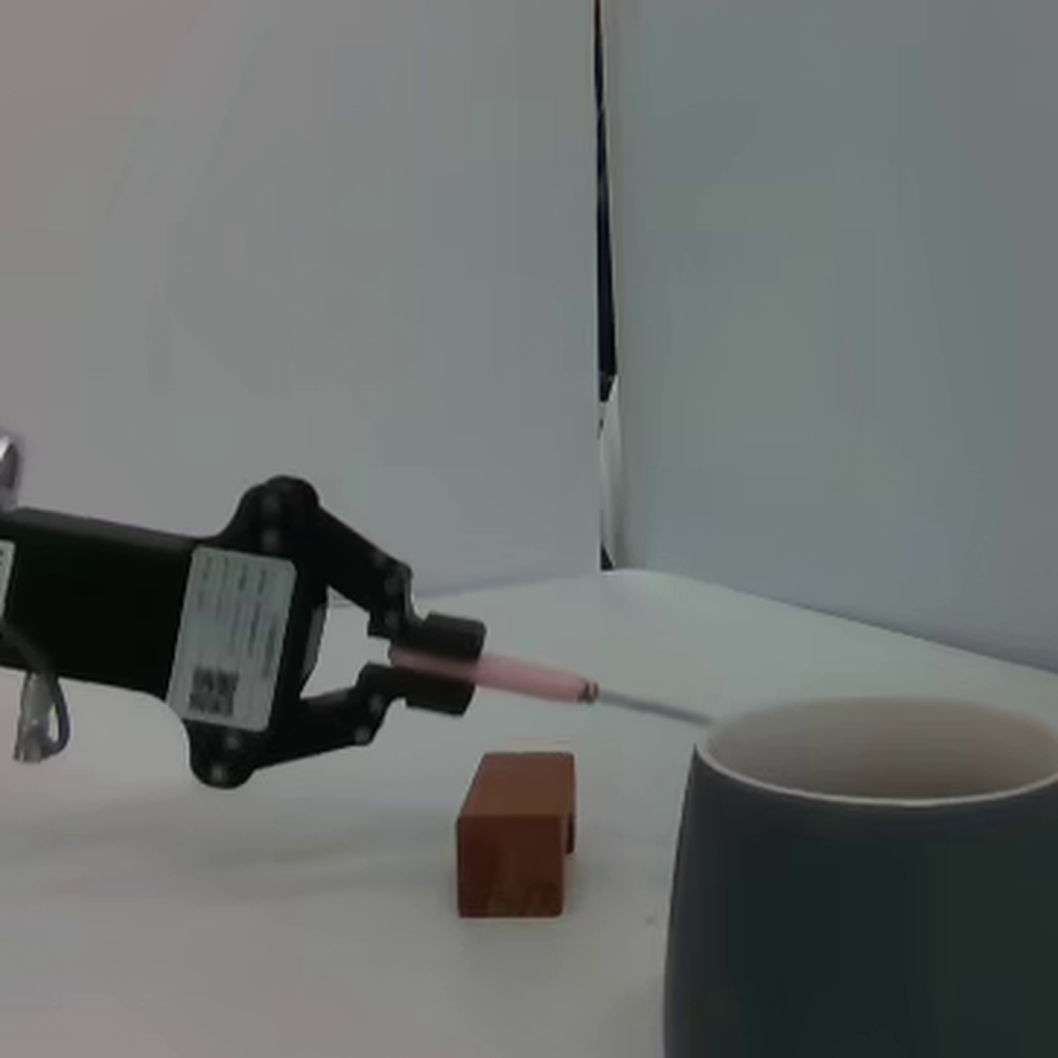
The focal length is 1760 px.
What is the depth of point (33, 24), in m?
0.824
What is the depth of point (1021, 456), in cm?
76.5
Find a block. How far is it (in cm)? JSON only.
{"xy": [514, 829], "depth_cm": 49.0}
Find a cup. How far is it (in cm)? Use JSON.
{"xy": [890, 881], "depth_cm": 30.6}
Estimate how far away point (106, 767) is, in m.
0.643
